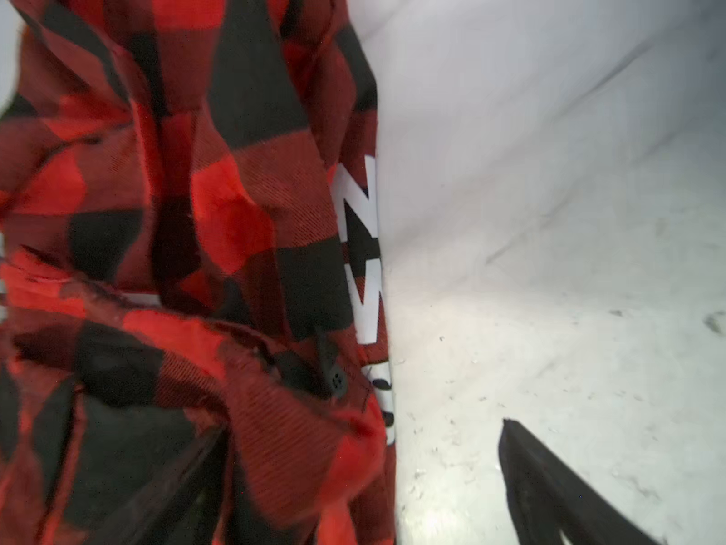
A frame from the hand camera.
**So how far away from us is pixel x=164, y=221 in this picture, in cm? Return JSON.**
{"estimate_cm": 15}

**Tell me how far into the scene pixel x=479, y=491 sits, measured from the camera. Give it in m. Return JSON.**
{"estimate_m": 0.15}

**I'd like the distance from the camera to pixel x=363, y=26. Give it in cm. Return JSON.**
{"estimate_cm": 15}

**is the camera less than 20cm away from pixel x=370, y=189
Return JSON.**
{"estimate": true}

